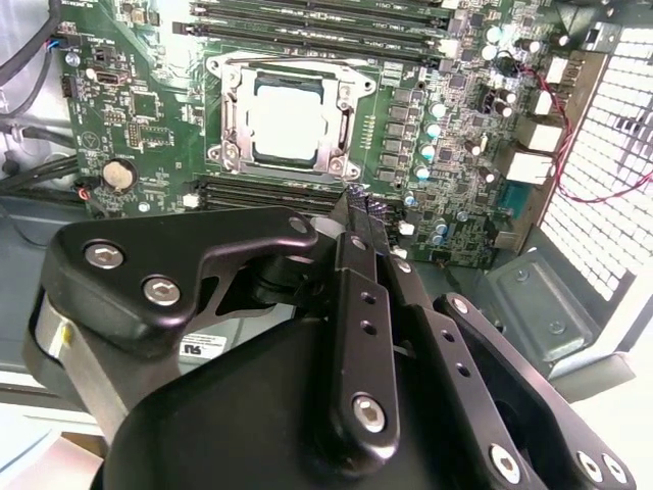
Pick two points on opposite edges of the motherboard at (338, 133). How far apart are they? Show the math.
Real size ≈ 28.9 cm
Opposite edges: (74, 133), (514, 133)
Size in the image = 514 − 74 = 440 px
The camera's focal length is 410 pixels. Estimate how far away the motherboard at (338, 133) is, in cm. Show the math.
Depth = focal length × real size ÷ size in the image = 410 × 28.9 ÷ 440 = 26.9 cm
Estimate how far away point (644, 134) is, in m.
0.175
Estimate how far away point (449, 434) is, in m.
0.069
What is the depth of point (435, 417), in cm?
7.5
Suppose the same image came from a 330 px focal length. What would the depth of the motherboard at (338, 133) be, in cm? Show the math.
Depth = focal length × real size ÷ size in the image = 330 × 28.9 ÷ 440 = 21.7 cm
